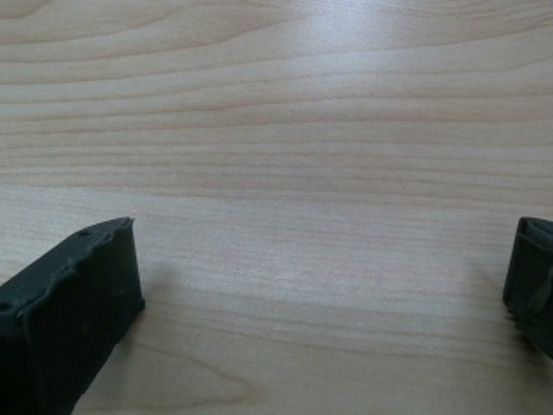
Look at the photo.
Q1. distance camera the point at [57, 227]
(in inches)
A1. 5.8

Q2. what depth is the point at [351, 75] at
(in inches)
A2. 6.6

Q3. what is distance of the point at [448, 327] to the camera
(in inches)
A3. 4.7

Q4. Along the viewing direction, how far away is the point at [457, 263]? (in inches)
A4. 5.1

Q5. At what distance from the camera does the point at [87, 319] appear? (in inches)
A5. 3.0

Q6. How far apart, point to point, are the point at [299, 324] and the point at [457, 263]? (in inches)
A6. 2.3

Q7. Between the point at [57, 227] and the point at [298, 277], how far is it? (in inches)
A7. 3.7

